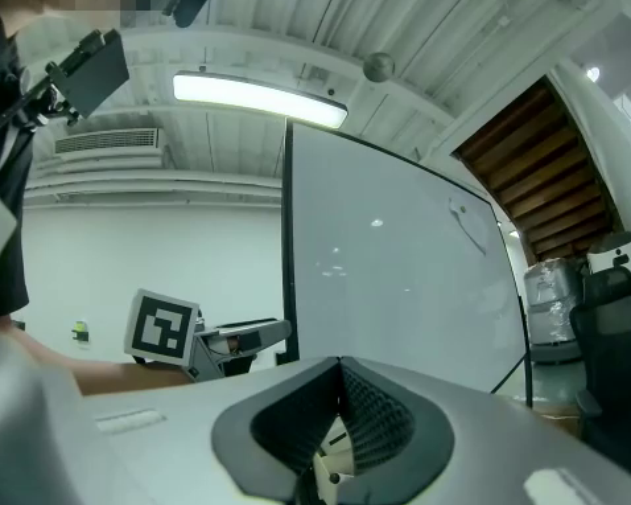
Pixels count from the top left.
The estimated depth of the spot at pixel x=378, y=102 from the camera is 1.45 m.
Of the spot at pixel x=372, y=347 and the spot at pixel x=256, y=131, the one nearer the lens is the spot at pixel x=372, y=347.
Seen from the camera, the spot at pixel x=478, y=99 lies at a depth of 1.06 m.
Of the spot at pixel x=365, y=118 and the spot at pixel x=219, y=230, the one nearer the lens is the spot at pixel x=365, y=118.
